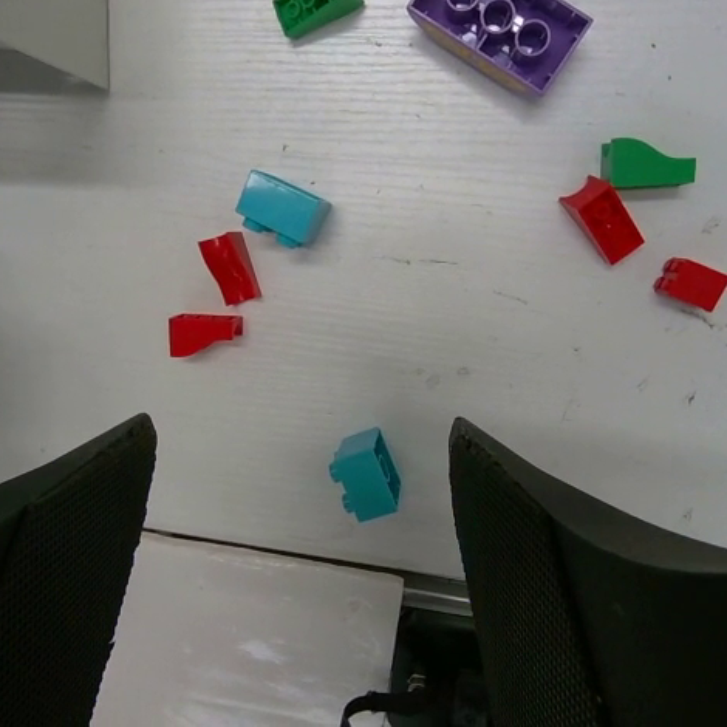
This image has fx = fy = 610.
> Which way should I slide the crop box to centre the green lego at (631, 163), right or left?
right
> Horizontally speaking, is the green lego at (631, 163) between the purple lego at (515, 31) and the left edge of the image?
no
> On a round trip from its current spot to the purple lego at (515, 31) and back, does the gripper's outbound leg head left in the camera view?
no
